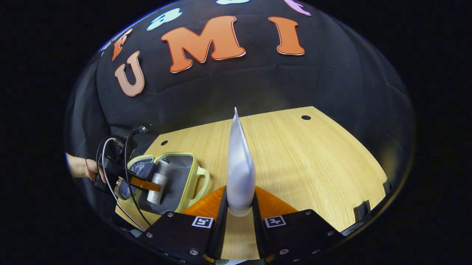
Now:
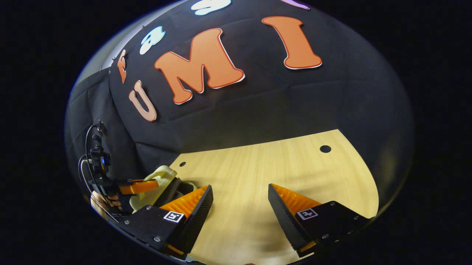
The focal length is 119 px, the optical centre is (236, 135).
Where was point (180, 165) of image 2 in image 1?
[161, 144]
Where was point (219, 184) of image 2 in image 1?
[212, 153]
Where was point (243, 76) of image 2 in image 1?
[244, 52]
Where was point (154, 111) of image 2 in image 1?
[142, 82]
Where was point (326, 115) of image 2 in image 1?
[304, 93]
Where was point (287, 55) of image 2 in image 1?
[280, 43]
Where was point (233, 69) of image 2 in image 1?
[237, 46]
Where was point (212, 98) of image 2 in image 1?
[210, 68]
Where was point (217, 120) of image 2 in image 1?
[209, 91]
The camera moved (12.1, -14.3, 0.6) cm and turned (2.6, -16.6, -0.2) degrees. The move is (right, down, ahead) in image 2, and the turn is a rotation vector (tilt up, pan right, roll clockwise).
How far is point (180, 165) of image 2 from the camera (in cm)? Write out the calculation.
Match in image 1: (161, 144)
Lens distortion: too large to triangulate
Depth by eye ≈ 72.8 cm
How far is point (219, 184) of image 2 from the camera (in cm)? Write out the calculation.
Match in image 1: (212, 153)
Lens distortion: too large to triangulate
Depth by eye ≈ 48.9 cm
